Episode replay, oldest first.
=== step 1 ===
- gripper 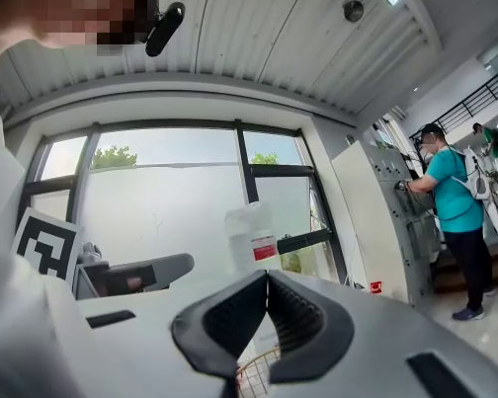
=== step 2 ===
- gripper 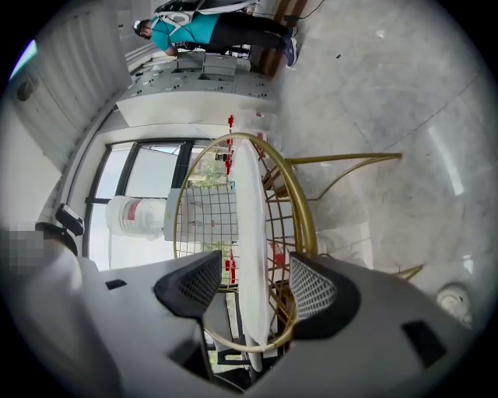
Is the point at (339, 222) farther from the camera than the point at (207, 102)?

nope

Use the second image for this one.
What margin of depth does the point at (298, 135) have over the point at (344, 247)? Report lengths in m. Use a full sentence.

Behind the point at (344, 247), at a greater camera distance, sits the point at (298, 135), by 0.33 meters.

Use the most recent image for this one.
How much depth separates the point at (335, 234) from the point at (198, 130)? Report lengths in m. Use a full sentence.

The offset in depth of the point at (198, 130) relative to the point at (335, 234) is 0.78 meters.

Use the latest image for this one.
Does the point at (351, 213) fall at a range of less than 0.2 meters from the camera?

nope

